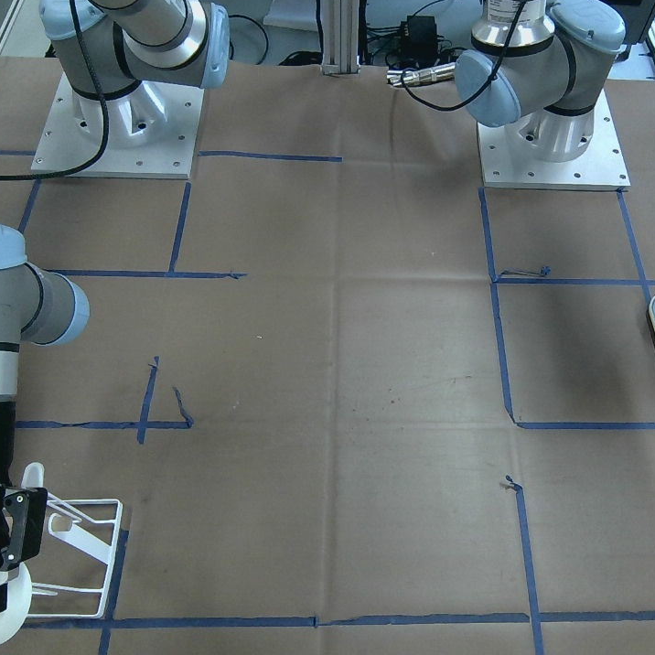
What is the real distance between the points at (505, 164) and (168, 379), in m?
0.649
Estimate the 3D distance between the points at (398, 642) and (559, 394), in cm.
38.9
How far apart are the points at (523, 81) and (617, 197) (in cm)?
30.2
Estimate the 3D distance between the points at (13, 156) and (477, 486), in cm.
92.0
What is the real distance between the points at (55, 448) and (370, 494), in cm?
41.0
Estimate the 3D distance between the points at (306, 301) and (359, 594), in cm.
41.5
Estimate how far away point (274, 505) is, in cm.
79.8
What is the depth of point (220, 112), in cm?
114.3
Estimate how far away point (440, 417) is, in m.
0.864
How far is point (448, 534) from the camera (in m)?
0.789
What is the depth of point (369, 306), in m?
0.946
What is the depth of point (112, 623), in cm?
72.1
